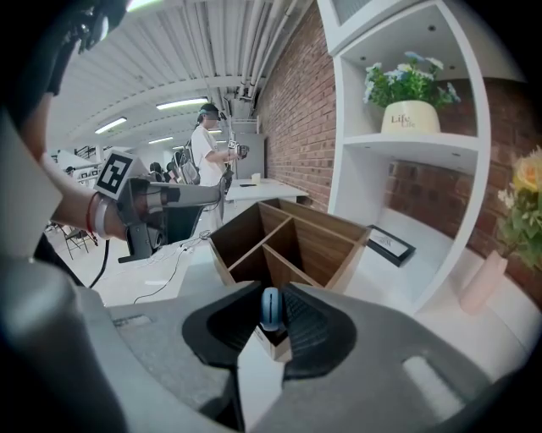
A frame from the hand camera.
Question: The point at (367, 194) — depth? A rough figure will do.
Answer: 319 millimeters

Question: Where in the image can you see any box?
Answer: (288, 241)

